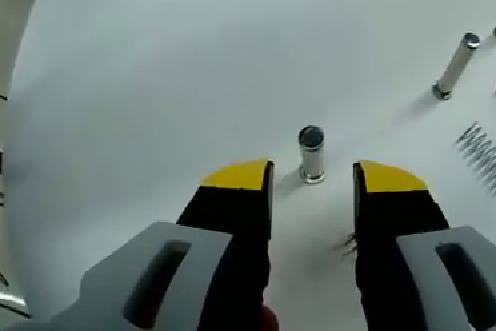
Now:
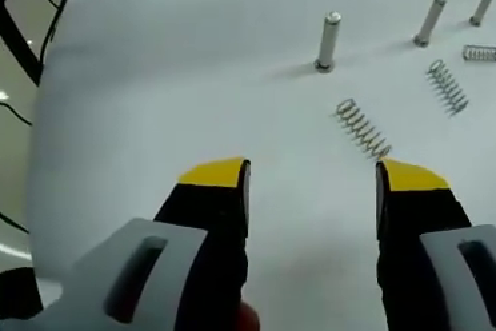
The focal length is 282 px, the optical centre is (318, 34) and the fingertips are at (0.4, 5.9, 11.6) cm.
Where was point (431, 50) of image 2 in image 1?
[457, 99]
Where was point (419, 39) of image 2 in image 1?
[440, 88]
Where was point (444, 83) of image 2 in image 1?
[483, 153]
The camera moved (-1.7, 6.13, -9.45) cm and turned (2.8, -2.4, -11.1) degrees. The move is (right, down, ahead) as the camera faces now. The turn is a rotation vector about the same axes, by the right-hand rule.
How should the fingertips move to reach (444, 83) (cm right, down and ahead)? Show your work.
Same point in image 1: (483, 153)
Lens distortion: too large to triangulate
Estimated depth ≈ 24.9 cm
Right of the camera ≈ 12.1 cm
Down from the camera ≈ 4.7 cm
Offset = (right, down, depth) − fingertips = (12.1, 4.7, 24.9) − (0.4, 5.9, 11.6) = (11.7, -1.2, 13.3) cm
Between the fingers? no
